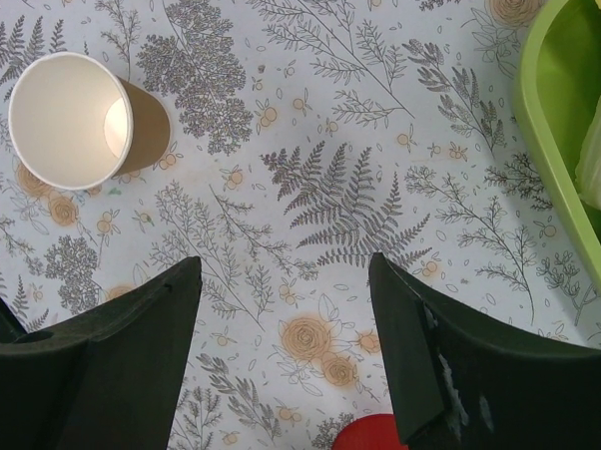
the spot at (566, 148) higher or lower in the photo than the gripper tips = Higher.
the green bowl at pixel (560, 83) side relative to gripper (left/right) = Right.
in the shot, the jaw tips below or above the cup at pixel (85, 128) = Below.
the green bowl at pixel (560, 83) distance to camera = 11.2 in.
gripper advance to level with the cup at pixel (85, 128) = 6.9 in.
